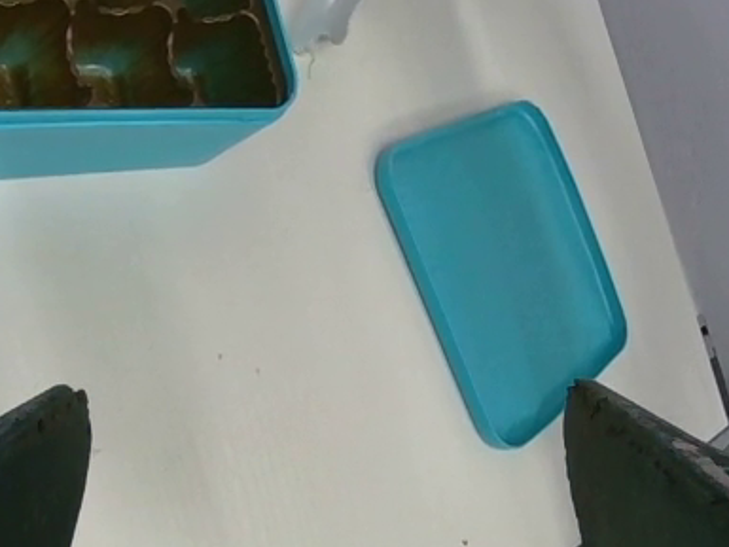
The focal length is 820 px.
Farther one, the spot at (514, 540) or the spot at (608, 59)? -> spot at (608, 59)
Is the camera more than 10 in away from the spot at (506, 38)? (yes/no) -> Yes.
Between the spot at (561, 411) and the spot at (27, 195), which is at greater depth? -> spot at (561, 411)
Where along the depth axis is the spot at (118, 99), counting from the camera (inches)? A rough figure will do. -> 13
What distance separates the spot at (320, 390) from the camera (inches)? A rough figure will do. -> 15
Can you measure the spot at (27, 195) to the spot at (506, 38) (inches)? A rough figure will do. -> 15
